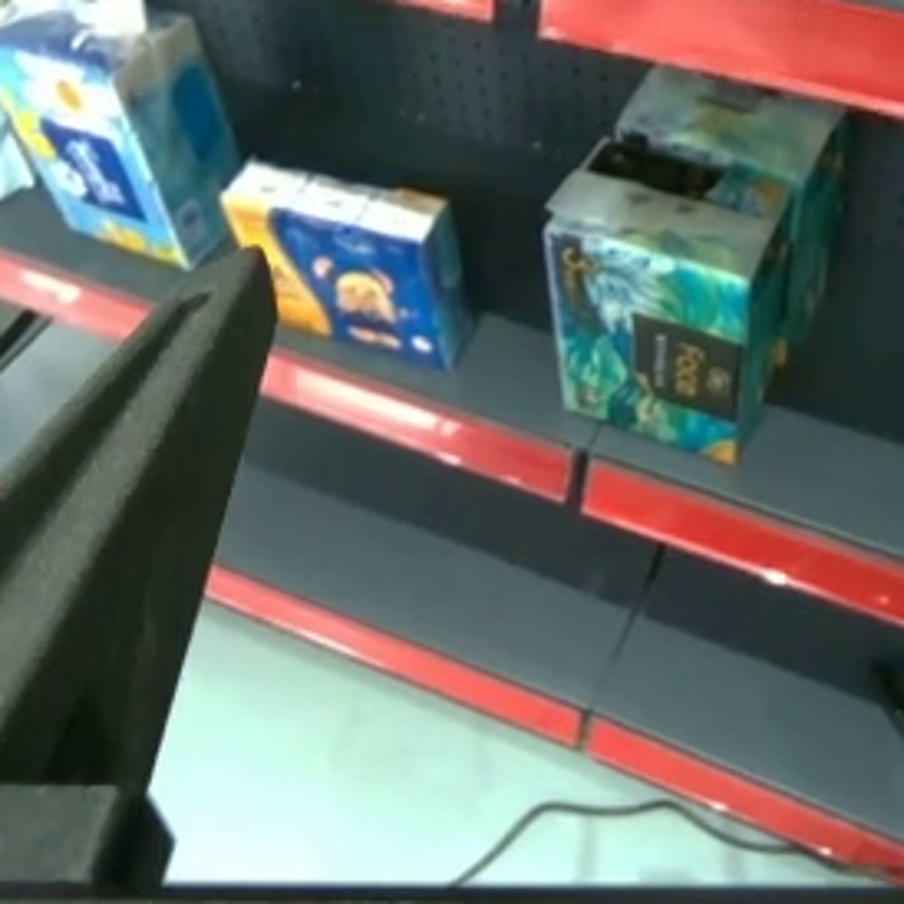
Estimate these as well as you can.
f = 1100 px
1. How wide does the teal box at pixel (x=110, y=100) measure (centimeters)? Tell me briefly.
14.9 centimeters
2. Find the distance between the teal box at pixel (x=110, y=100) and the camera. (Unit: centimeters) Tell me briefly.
Roughly 73.4 centimeters.
